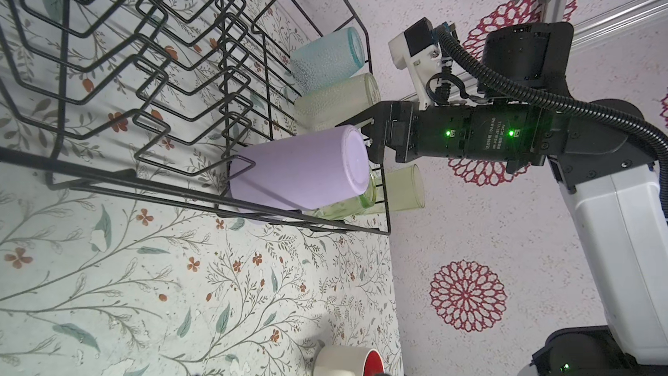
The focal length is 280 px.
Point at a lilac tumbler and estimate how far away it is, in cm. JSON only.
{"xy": [309, 172], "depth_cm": 25.5}
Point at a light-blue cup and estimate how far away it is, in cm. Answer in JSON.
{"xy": [331, 58], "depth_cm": 41.2}
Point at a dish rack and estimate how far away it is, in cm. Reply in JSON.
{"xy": [156, 30], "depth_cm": 28.3}
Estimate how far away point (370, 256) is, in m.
0.668
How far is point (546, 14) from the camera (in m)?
0.558
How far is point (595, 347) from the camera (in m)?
0.320
